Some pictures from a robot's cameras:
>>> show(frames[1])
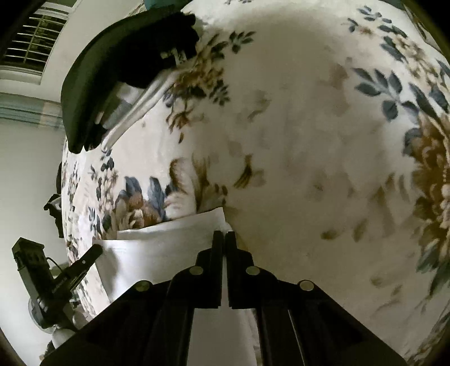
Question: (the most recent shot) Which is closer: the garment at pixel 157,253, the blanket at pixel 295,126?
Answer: The blanket

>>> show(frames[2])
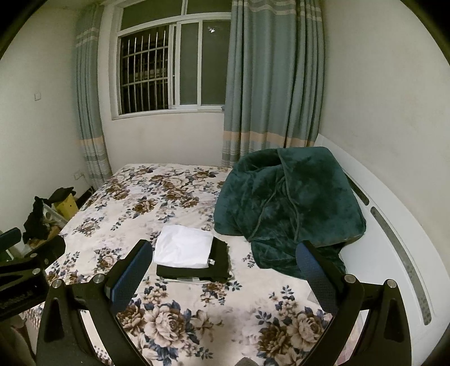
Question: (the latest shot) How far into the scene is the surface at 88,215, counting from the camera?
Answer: About 94.9 cm

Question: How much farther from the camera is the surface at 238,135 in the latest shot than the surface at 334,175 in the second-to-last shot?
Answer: 138.5 cm

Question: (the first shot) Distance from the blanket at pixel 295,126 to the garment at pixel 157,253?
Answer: About 20.8 cm

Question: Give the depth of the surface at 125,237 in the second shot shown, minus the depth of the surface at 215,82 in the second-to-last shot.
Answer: 66.4 cm

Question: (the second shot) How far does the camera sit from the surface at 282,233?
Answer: About 83.2 cm

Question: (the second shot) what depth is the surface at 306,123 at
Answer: About 134.1 cm

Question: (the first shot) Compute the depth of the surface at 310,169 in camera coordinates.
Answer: About 13.1 cm

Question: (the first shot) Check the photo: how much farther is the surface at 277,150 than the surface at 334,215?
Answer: About 2.5 cm

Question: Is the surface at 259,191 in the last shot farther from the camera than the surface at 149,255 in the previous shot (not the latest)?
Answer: Yes

